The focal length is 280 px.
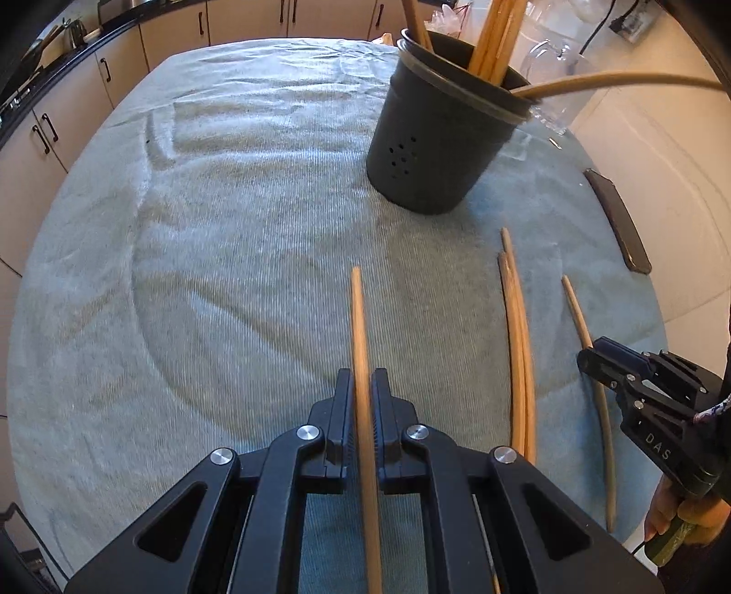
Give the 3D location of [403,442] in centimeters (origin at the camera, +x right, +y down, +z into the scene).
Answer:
(1.1, 3.9, 7.3)

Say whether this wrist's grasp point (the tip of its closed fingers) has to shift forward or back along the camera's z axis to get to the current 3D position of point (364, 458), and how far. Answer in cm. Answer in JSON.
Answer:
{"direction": "back", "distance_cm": 2.2}

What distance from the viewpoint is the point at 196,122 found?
0.174 m

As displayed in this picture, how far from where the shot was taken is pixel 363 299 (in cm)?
14.5

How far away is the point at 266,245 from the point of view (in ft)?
0.477

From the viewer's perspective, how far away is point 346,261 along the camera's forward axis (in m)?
0.151

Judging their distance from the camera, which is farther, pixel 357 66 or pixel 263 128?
pixel 357 66

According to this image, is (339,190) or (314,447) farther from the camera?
(339,190)

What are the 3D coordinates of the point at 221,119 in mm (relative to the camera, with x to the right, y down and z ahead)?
(-121, -158, 179)

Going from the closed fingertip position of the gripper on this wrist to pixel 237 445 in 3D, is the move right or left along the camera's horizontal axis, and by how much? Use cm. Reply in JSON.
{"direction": "left", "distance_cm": 5.7}

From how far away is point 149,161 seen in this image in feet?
0.497

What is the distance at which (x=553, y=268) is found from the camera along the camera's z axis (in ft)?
0.606

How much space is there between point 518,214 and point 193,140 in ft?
0.891

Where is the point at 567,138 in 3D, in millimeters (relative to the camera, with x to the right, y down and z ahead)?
(340, -277, 314)

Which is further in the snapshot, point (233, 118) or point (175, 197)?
point (233, 118)

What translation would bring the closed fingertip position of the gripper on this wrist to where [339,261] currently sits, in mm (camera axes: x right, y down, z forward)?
(-13, -58, 20)

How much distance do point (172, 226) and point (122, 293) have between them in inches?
2.00

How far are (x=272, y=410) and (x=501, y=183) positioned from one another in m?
0.241

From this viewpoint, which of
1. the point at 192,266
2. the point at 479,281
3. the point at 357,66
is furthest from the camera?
the point at 357,66

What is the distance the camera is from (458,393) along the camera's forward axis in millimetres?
137

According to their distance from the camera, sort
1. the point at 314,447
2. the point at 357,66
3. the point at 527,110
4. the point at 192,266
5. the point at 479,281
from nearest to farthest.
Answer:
the point at 314,447 → the point at 527,110 → the point at 192,266 → the point at 479,281 → the point at 357,66

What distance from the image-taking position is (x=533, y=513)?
4.4 cm

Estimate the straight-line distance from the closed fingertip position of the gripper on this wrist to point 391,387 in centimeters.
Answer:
1.5

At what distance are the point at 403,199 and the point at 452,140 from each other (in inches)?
2.17

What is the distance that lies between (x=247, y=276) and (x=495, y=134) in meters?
0.146

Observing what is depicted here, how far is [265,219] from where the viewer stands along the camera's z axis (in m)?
0.151

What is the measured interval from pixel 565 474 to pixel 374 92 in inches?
14.49
